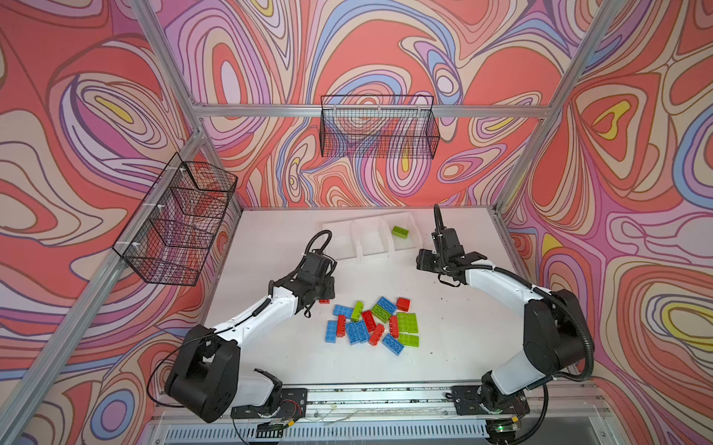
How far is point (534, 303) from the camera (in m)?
0.48
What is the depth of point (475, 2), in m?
0.74
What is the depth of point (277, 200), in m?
1.25
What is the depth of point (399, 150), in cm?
107.2
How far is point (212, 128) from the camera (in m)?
0.98
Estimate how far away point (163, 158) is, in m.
0.78
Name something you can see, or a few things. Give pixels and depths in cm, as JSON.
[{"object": "green lego brick narrow", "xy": [359, 305], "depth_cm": 91.3}, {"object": "small red lego brick", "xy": [402, 303], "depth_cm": 92.4}, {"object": "blue lego brick", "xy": [347, 311], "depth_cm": 90.5}, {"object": "blue lego brick", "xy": [388, 306], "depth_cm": 91.9}, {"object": "red lego brick upright", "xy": [393, 321], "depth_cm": 87.3}, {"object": "green lego brick", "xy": [406, 340], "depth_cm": 85.2}]
